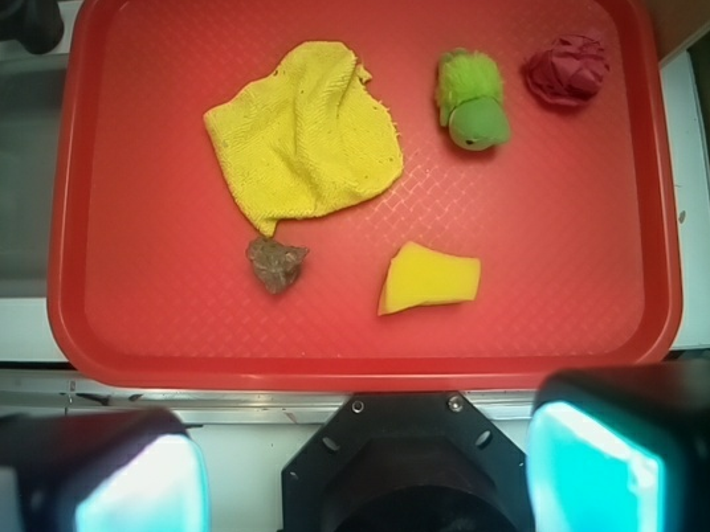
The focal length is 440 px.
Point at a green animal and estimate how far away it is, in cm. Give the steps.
Pixel: (469, 88)
Opposite edges: (438, 104), (502, 95)
Apparent span = √((502 - 438)² + (104 - 95)²) = 65 px
Real span ≈ 4.1 cm
Distance = focal length × real span / apparent span = 440 × 4.1 / 65 = 27.8 cm
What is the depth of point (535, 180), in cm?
29.8
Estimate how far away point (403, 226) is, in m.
0.29
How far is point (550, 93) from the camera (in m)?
0.29
